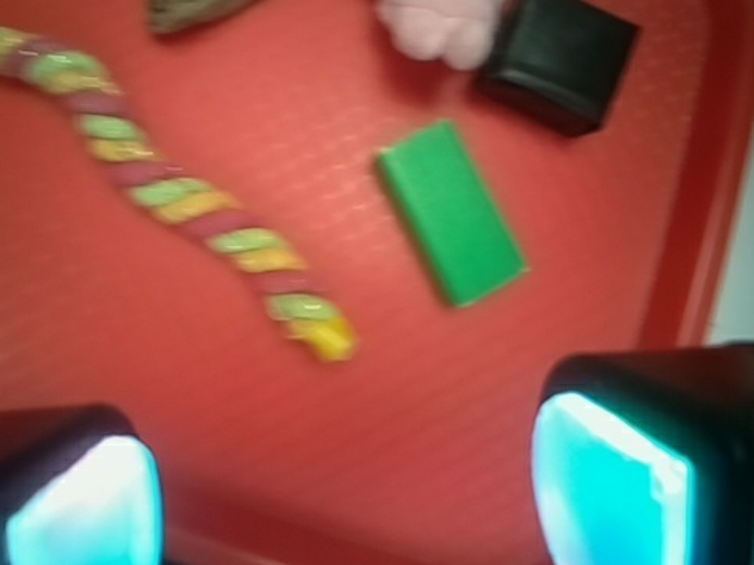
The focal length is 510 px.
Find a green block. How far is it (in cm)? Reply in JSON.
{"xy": [451, 212], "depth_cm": 17.1}
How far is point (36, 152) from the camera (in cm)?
18.1
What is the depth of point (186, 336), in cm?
18.0
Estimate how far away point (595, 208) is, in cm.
19.4
